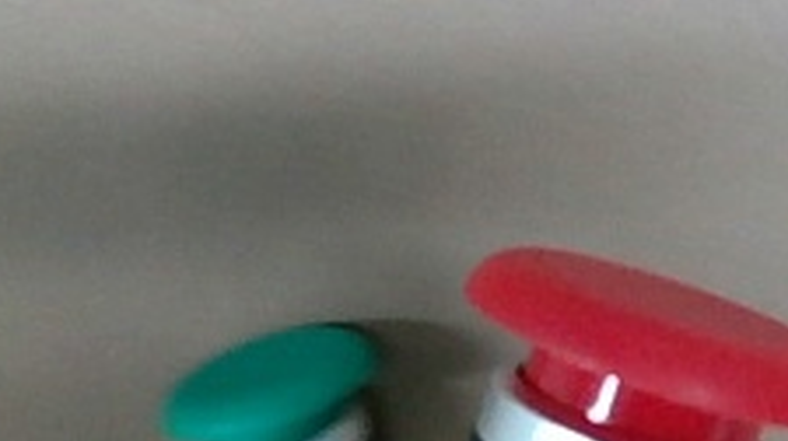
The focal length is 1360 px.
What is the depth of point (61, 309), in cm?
26.4
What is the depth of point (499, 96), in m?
0.243
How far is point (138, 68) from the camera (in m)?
0.247
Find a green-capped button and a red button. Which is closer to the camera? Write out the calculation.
Green-capped button: pixel (260, 400), depth ≈ 23.4 cm
Red button: pixel (649, 365), depth ≈ 12.2 cm
Comparison: 12.2 < 23.4
Closer to the camera: red button
